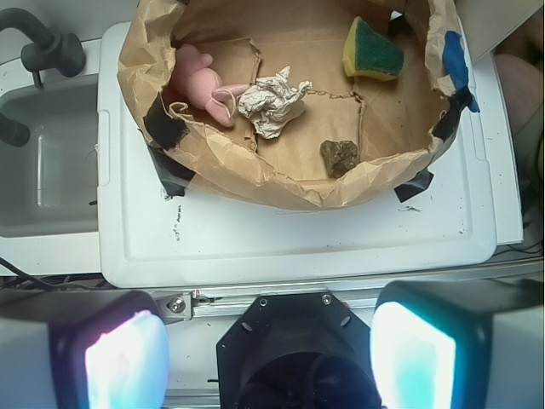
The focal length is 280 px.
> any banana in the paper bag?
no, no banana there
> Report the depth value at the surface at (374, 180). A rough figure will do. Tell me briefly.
Maybe 0.16 metres.
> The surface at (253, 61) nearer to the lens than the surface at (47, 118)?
Yep
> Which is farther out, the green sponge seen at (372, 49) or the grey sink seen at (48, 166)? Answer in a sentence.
That's the grey sink.
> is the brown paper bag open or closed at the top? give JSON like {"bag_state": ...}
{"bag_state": "open"}
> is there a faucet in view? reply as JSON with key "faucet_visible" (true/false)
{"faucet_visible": true}
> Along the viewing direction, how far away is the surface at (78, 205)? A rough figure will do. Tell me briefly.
Estimated at 0.38 metres.
